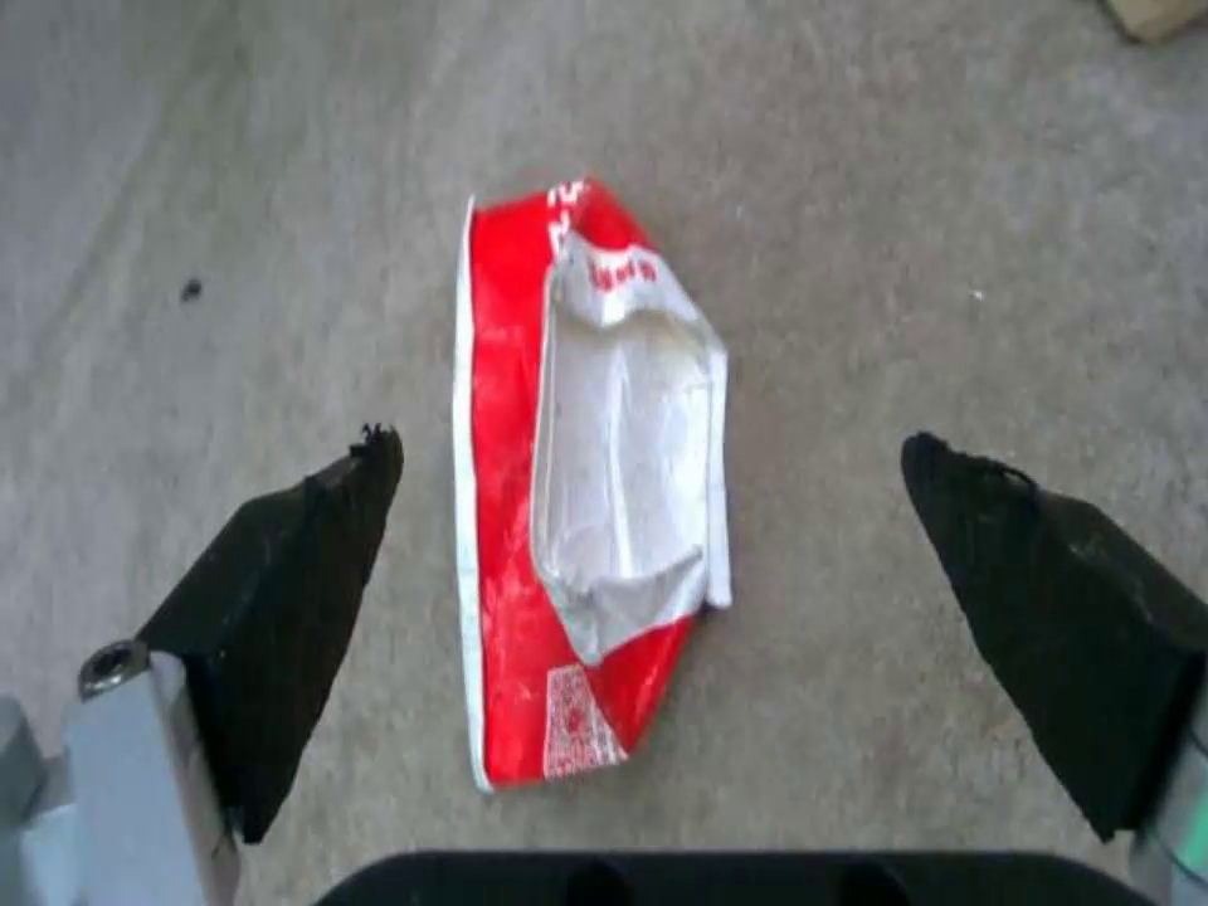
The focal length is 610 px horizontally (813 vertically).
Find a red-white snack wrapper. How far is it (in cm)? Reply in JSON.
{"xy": [589, 369], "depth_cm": 19.0}
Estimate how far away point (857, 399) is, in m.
0.208
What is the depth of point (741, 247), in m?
0.225
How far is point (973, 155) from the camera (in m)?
0.210
